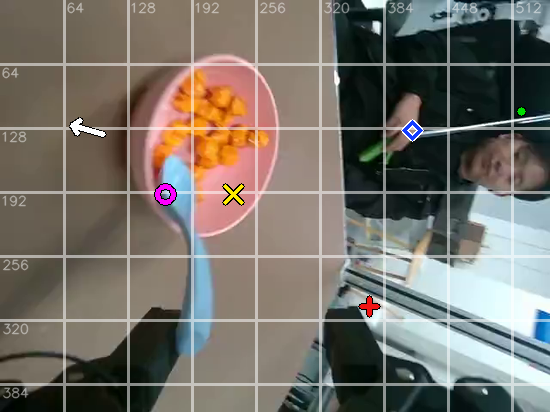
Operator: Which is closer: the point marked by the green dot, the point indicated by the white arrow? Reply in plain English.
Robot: Going with the point indicated by the white arrow.
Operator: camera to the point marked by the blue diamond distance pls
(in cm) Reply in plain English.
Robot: Somewhere near 91.9 cm.
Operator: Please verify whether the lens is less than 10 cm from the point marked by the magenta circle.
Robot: no
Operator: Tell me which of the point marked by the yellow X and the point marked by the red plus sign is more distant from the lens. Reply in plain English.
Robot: That would be the point marked by the red plus sign.
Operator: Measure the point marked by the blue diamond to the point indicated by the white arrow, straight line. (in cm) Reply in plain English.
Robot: roughly 88.7 cm
